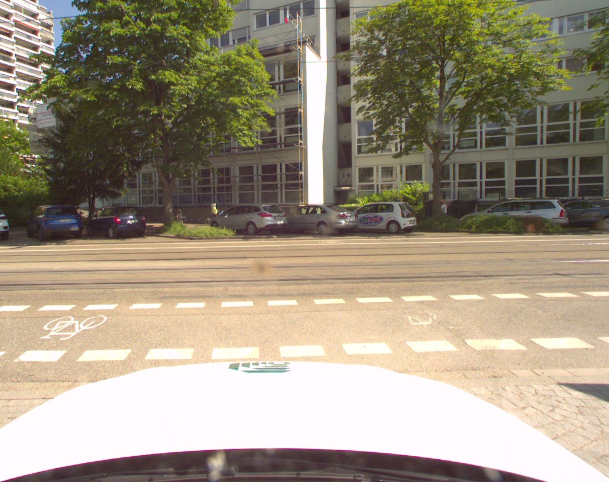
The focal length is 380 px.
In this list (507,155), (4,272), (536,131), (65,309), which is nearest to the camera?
(65,309)

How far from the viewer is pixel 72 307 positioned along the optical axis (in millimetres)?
5525

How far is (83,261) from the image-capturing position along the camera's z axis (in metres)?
9.75

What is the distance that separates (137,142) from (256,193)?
9.46 metres

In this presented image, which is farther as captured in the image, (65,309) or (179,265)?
(179,265)

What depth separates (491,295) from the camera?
252 inches

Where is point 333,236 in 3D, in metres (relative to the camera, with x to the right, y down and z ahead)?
(1.15, -0.22, 17.14)

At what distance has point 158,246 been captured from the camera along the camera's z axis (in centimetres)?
1334

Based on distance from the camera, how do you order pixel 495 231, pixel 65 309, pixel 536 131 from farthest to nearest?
pixel 536 131 → pixel 495 231 → pixel 65 309

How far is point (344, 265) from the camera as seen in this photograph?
899 cm

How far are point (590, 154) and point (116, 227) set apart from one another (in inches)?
1194

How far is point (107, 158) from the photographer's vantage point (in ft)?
59.7

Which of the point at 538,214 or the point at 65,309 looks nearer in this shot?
the point at 65,309

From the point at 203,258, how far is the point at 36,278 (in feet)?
13.3

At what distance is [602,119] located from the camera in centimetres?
2760

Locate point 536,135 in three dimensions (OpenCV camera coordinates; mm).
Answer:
(18194, -8384, 32728)

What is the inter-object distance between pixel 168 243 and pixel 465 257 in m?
10.8

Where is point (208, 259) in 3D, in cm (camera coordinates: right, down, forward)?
(-266, 49, 1006)

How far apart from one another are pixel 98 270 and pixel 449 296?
24.1 feet

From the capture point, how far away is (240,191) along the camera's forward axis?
27.2 metres

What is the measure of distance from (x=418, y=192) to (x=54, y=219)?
68.1ft

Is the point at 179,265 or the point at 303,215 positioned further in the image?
the point at 303,215

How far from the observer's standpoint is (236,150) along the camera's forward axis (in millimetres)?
26969
